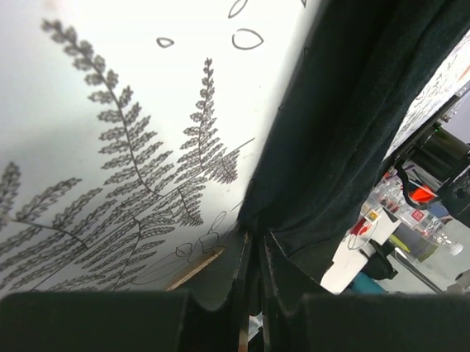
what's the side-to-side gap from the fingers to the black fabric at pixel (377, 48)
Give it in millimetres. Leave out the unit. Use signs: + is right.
31

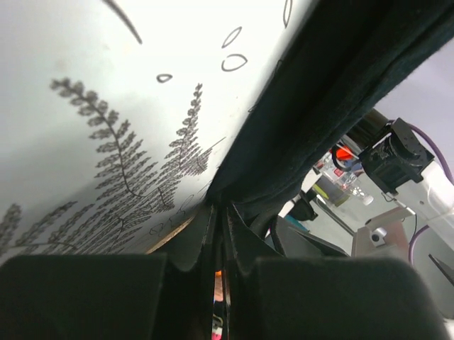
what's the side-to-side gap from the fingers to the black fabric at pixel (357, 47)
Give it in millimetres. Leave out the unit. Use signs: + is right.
40

